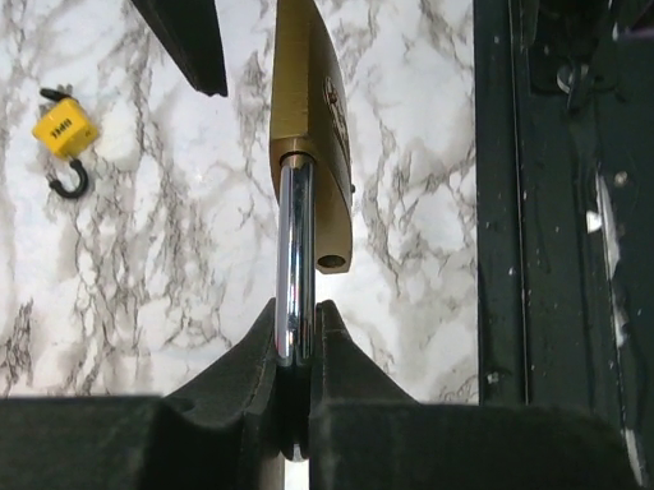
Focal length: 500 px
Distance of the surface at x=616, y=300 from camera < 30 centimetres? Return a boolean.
False

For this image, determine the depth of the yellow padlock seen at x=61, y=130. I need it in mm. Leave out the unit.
453

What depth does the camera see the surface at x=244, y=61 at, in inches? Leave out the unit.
19.1

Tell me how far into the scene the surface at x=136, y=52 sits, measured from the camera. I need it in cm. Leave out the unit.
50.7

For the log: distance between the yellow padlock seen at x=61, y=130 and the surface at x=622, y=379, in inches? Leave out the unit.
19.9

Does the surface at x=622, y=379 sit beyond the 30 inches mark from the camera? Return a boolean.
False

